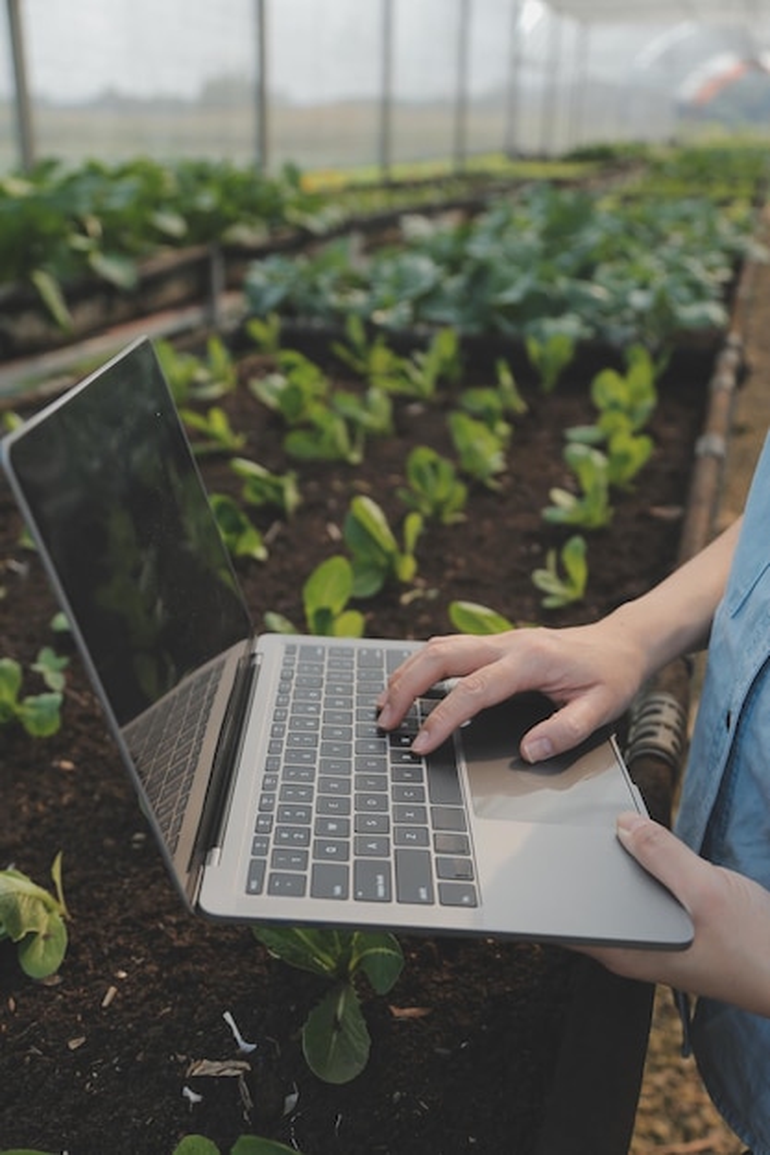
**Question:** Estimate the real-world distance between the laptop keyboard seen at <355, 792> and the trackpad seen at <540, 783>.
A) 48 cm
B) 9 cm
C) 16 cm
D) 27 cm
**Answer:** B

